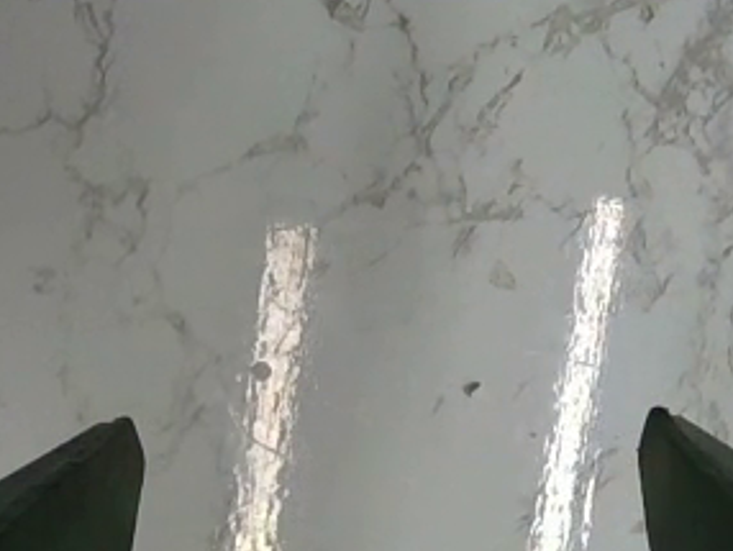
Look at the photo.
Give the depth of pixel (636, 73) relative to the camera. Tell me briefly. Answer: Around 0.295 m.
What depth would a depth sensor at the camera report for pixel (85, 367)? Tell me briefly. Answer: Pixel (85, 367) sits about 0.247 m away.
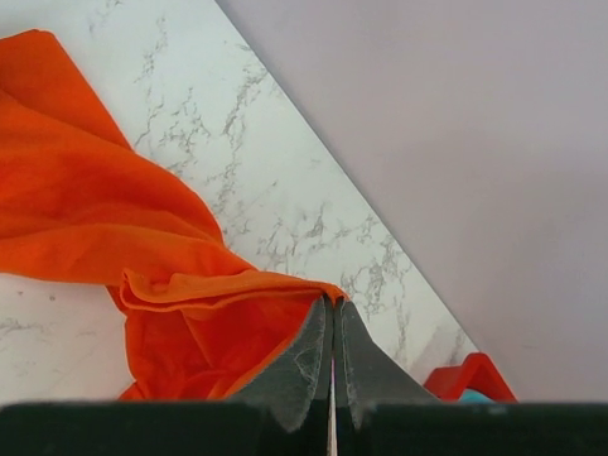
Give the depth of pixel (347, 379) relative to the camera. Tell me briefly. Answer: Around 0.086 m.
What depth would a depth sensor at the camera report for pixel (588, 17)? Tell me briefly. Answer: Pixel (588, 17) sits about 0.351 m away.
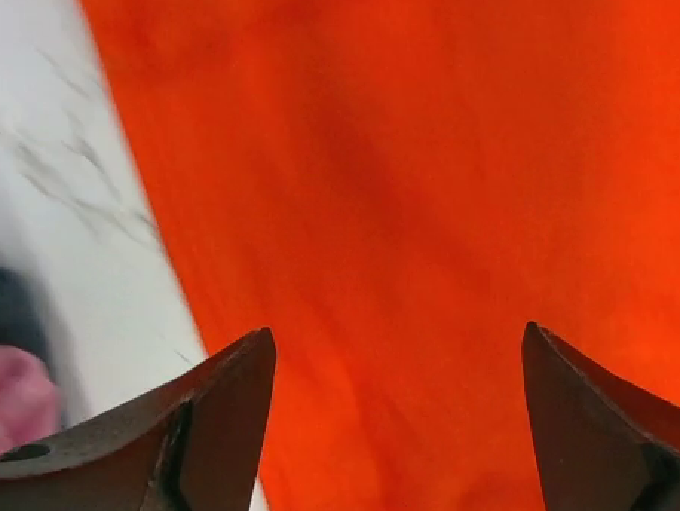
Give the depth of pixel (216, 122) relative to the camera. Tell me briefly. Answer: Around 0.235 m.
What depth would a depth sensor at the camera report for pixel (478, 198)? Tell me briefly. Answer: Pixel (478, 198) sits about 0.228 m away.
